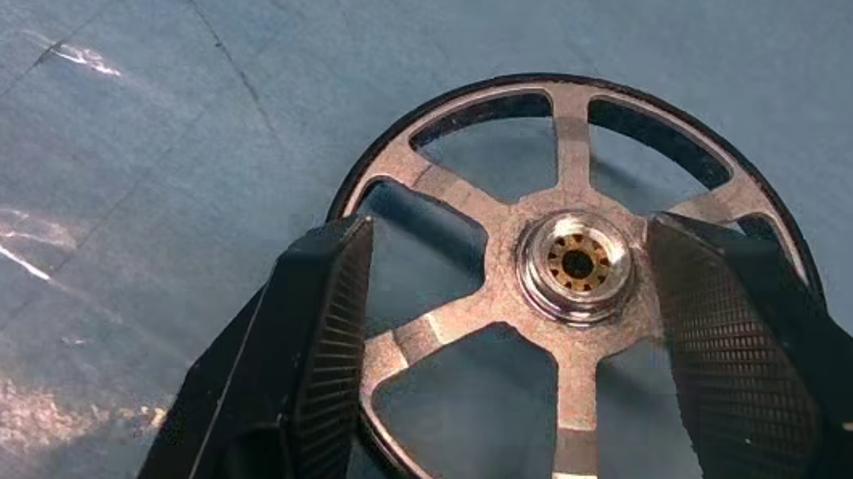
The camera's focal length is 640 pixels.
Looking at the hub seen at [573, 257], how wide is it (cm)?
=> Around 1.7 centimeters
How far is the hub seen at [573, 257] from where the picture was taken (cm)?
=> Around 10.4 centimeters
